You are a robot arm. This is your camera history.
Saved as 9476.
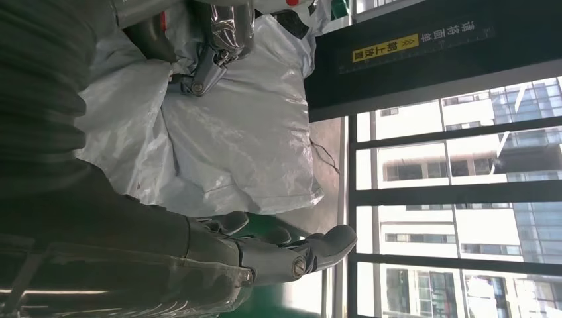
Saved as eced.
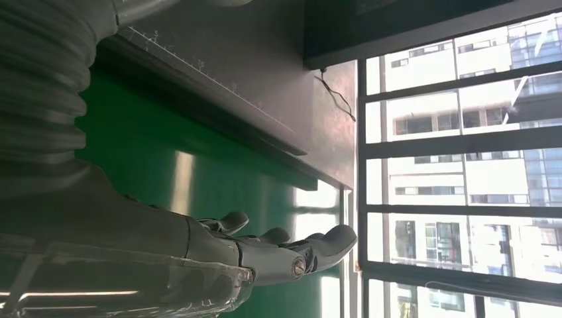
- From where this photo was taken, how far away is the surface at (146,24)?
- 23.1 centimetres.
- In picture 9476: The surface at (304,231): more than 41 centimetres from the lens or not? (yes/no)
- Yes.
